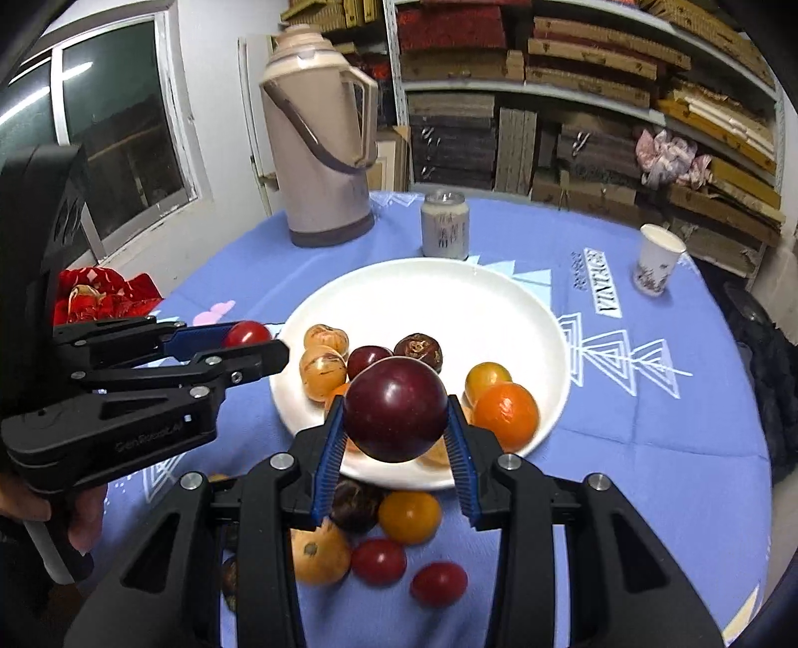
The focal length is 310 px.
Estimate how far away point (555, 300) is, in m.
0.331
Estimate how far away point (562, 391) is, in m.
0.200
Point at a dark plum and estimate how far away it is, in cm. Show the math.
Location: (396, 408)
Opposite edges: (345, 409), (447, 409)
Size in pixels = 447 − 345 = 102 px
True size ≈ 3.5 cm
Depth = focal length × true size / size in pixels = 310 × 3.5 / 102 = 10.6 cm
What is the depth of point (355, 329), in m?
0.317
